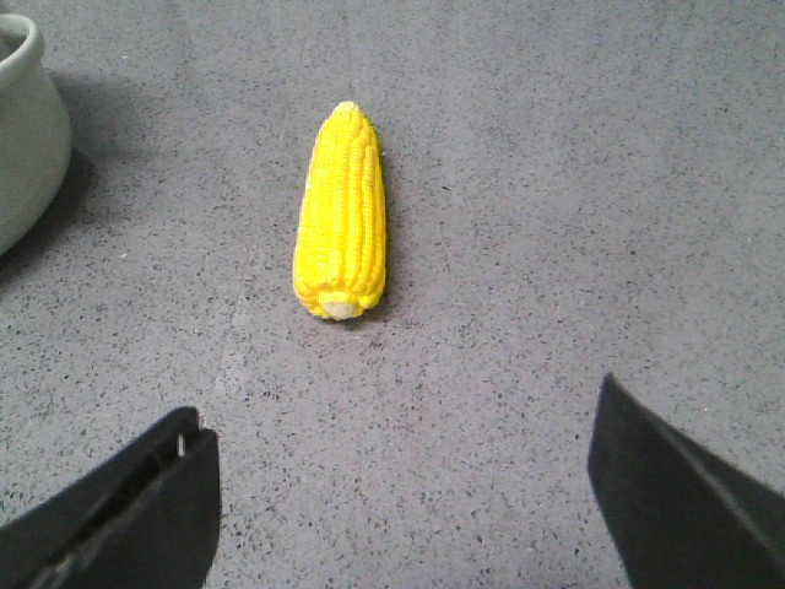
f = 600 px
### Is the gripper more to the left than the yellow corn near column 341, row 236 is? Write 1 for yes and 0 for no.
0

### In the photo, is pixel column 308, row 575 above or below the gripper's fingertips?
below

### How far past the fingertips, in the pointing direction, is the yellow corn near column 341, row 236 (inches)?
8.6 in

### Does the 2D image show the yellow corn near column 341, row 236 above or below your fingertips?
above

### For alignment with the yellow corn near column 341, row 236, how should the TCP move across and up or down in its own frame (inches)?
left by 1.2 in and down by 0.9 in

